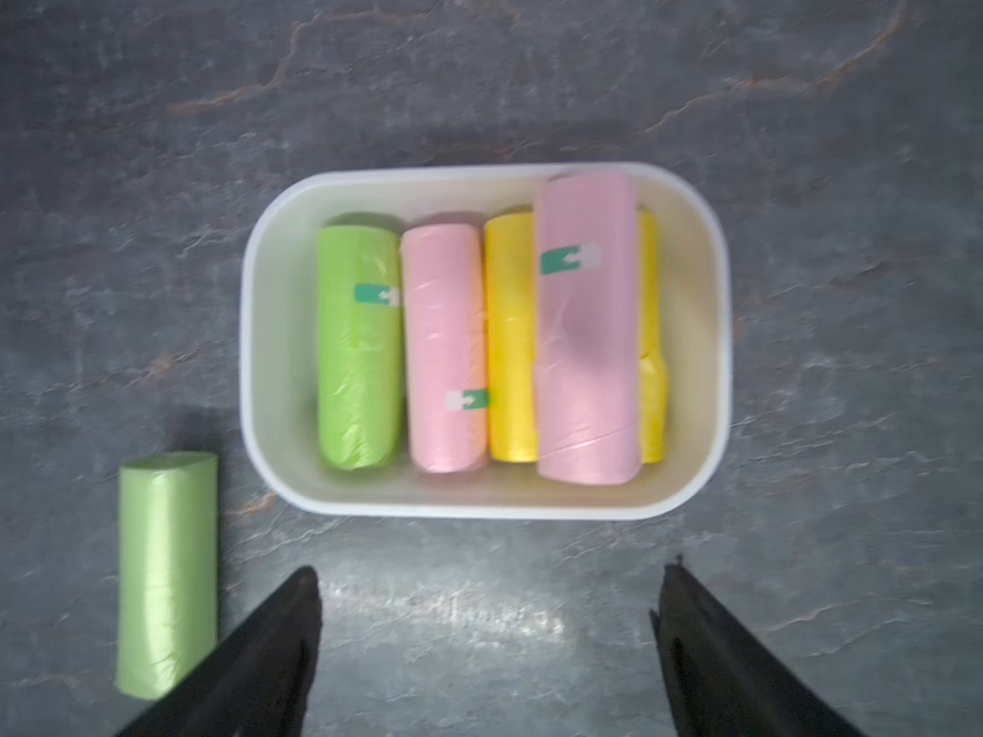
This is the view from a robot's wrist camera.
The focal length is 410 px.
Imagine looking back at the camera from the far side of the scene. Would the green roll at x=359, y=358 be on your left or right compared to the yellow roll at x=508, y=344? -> right
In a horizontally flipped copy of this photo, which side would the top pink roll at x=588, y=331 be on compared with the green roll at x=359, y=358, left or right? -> left
